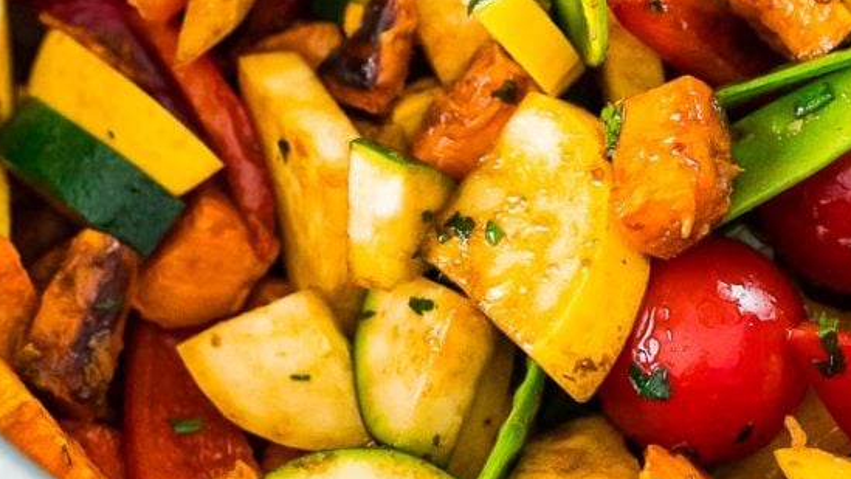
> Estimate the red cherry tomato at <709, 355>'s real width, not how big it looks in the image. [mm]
27 mm.
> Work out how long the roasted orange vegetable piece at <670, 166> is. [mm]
23 mm.
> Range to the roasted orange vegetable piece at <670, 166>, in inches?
13.1 in.
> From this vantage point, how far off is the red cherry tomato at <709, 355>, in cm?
33.5 cm.
